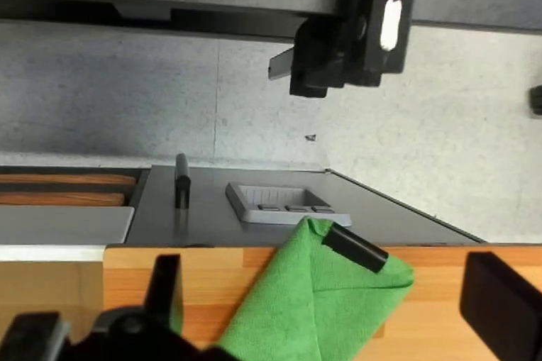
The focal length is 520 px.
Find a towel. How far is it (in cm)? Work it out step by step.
Pixel: (307, 307)
Endpoints: (264, 271), (366, 341)
Size in pixels = sqrt((366 - 264)^2 + (341 - 271)^2) = 124 px
Physical size: about 9.2 cm
Depth = focal length * physical size / size in pixels = 520 * 9.2 / 124 = 38.6 cm
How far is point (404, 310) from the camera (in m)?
0.418
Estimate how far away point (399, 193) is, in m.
1.012
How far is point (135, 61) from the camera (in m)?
0.909
